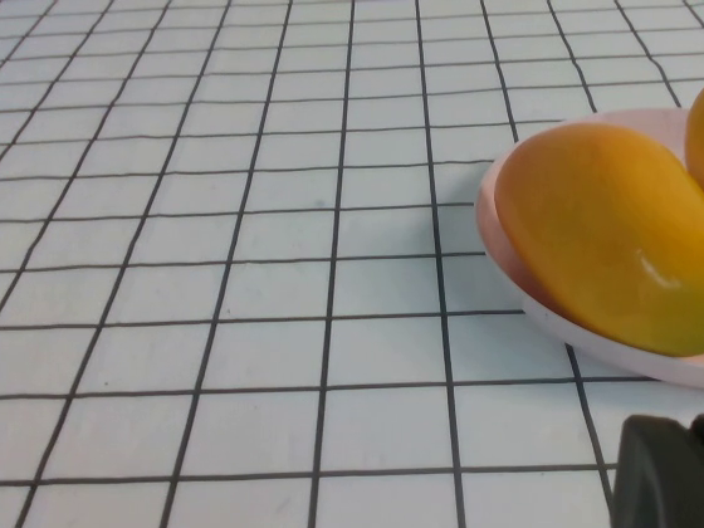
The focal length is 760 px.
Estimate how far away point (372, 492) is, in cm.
25.7
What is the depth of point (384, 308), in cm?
32.5
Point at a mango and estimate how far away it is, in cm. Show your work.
Pixel: (638, 258)
Edge pixels: (558, 307), (695, 183)
Apparent size = √((695 − 558)² + (307 − 183)²) = 185 px
Actual size ≈ 6.6 cm
Distance = focal length × actual size ÷ apparent size = 760 × 6.6 ÷ 185 = 27.1 cm
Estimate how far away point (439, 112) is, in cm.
44.9
